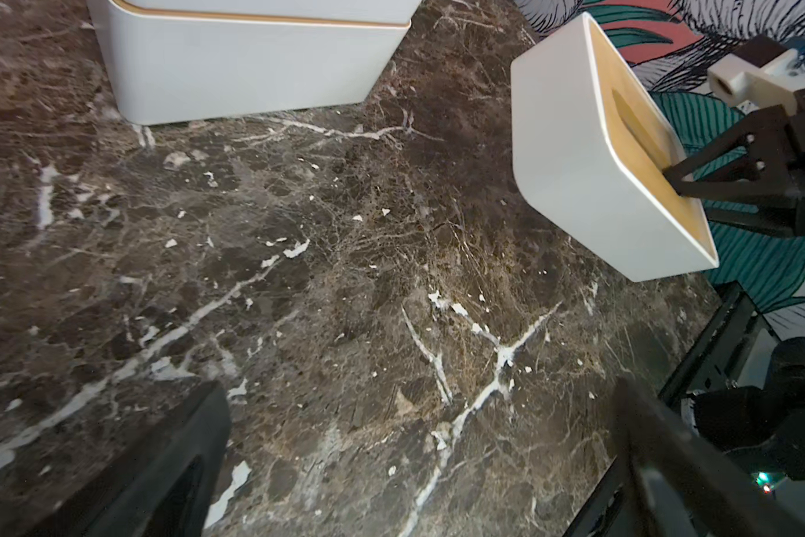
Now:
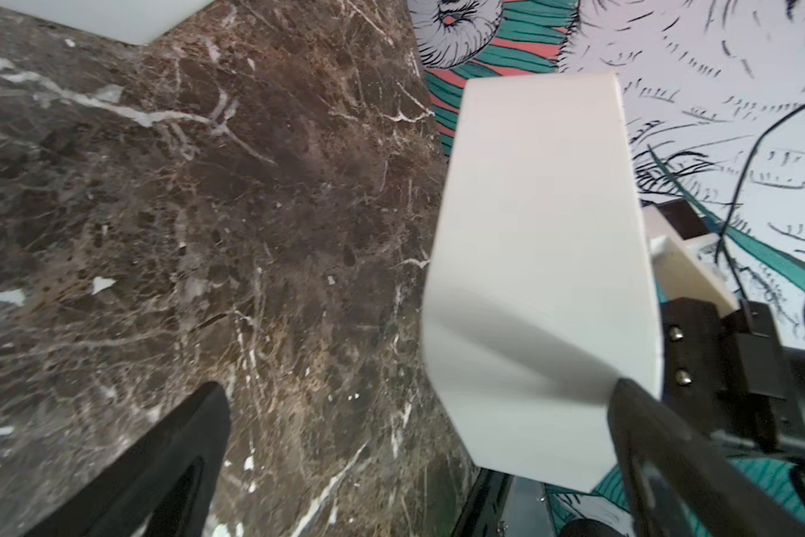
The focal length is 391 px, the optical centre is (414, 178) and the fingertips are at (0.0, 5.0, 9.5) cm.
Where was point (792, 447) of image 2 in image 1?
out of view
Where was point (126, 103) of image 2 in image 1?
[366, 131]
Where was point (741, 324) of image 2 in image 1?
[801, 105]
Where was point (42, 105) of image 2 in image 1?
[339, 142]
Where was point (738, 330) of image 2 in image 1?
[795, 114]
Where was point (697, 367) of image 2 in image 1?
[770, 148]
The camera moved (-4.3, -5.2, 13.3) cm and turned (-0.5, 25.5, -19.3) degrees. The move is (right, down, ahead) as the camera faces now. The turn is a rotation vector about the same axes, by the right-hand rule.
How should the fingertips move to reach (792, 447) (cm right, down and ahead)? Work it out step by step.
Same point in image 1: out of view, so can't triangulate
Depth by eye ≈ 16.5 cm
Right of the camera ≈ 16.0 cm
Down from the camera ≈ 10.6 cm
Offset = (right, down, depth) - fingertips = (16.0, 10.6, 16.5) - (0.0, 5.0, 9.5) = (16.0, 5.6, 7.0) cm
If I closed now, would that point be between the fingertips? no
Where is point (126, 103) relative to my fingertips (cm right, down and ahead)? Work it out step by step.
Same point in image 1: (366, 131)
Lens distortion: small
Without the rotation = (366, 131) rotated by (0.5, -25.5, 19.3) degrees = (193, 72)
Parallax in x = 193 - 126 = 67 px
Pixels from centre = 193 - 414 = -221 px
Depth = (focal length × move right - pixels from centre × move ahead) / parallax = (391 × (-4.3) - (-221) × 13.3) / 67 = (-1681.3 - (-2939.3)) / 67 = 1258 / 67 = 18.8 cm
Right of the camera ≈ -13.8 cm
Down from the camera ≈ -3.4 cm
Offset = (right, down, depth) - fingertips = (-13.8, -3.4, 18.8) - (0.0, 5.0, 9.5) = (-13.8, -8.4, 9.3) cm
If I closed now, would that point be between the fingertips? no
